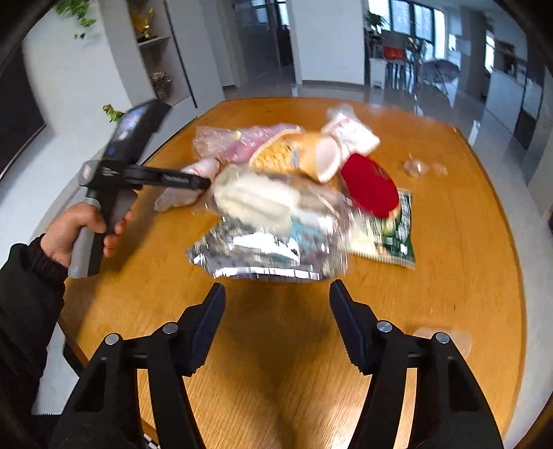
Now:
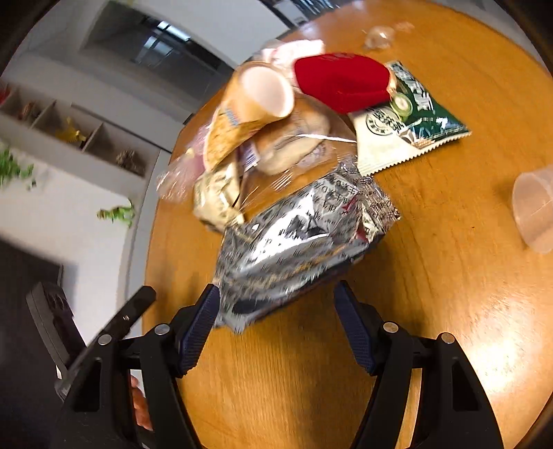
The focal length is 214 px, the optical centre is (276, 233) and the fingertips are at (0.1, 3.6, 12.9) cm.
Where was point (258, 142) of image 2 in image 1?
[292, 180]
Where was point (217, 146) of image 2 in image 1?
[268, 163]
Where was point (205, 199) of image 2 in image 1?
[228, 184]
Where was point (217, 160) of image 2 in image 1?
[261, 171]
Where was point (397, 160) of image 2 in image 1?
[363, 253]
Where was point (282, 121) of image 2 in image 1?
[316, 182]
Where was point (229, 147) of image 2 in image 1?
[275, 171]
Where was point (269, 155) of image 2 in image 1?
[293, 193]
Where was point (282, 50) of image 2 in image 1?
[350, 124]
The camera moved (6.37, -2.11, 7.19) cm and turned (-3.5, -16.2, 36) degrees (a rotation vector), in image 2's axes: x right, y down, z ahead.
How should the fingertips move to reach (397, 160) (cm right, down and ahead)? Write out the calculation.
Same point in image 1: (363, 253)
Lens distortion: too large to triangulate
Depth by eye: about 11.2 cm
Right of the camera: about 7.6 cm
Down from the camera: about -4.5 cm
From the fingertips = (right, down, depth) - fingertips = (7.6, -4.5, 11.2) - (0.1, 3.6, 12.9) = (7.5, -8.1, -1.7) cm
Between the fingers? no
